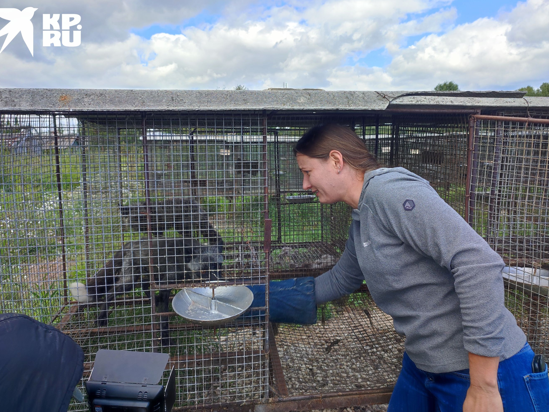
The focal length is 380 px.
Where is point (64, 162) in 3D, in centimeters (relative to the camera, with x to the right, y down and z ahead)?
(-151, -31, 277)

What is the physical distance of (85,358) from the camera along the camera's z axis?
2.88 metres

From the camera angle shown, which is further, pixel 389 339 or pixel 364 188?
pixel 389 339

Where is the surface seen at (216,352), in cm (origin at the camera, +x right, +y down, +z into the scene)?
(-51, 128, 333)

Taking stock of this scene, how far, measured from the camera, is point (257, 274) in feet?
11.1

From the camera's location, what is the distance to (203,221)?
9.30ft

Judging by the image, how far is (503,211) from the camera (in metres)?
3.02

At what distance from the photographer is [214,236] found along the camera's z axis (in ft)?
12.3

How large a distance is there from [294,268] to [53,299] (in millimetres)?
2190

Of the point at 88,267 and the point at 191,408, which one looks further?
the point at 88,267

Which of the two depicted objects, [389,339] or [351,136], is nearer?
[351,136]

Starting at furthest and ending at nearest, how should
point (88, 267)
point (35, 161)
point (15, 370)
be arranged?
1. point (88, 267)
2. point (35, 161)
3. point (15, 370)

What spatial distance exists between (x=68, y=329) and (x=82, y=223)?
88cm

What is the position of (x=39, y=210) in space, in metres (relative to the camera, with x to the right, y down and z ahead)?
(-1.65, 0.03, 2.72)

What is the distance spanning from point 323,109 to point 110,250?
1.79m

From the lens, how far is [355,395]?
2720 mm

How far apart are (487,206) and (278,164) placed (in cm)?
265

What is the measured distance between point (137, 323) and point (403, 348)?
2560 millimetres

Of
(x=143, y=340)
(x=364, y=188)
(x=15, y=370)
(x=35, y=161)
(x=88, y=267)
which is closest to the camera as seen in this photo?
(x=15, y=370)

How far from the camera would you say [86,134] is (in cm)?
275

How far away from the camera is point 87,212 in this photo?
2.69m

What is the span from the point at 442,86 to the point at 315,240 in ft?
128

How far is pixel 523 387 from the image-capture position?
148 cm
